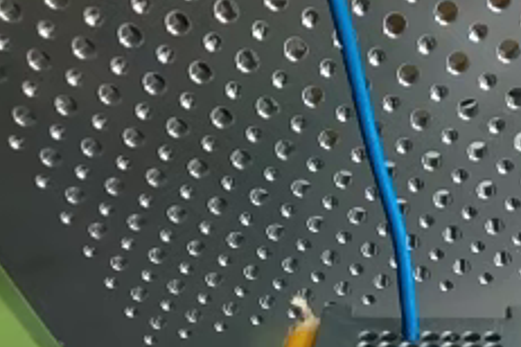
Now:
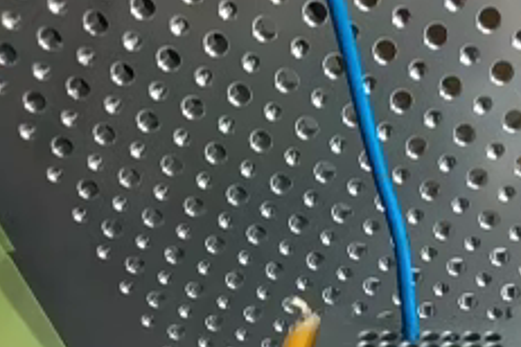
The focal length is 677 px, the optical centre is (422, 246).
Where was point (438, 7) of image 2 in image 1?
out of view
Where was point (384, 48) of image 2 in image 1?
out of view
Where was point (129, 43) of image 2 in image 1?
out of view
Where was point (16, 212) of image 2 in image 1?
out of view
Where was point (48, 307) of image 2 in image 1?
out of view
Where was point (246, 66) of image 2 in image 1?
out of view
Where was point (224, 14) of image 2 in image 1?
out of view
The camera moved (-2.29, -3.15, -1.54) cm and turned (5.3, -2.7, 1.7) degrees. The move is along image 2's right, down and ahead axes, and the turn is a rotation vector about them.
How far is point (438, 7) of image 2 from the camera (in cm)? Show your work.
In image 1: out of view, so can't triangulate
Depth by eye ≈ 24.6 cm
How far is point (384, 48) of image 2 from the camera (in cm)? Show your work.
In image 1: out of view, so can't triangulate
Depth by eye ≈ 25.7 cm
